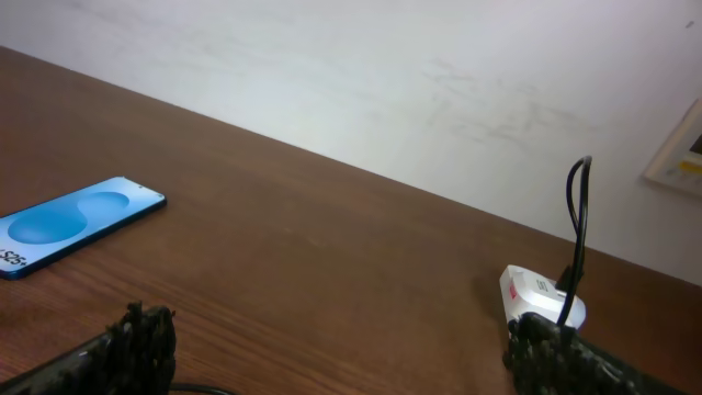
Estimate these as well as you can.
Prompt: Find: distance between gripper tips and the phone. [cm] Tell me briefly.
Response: My estimate: 35.0 cm.

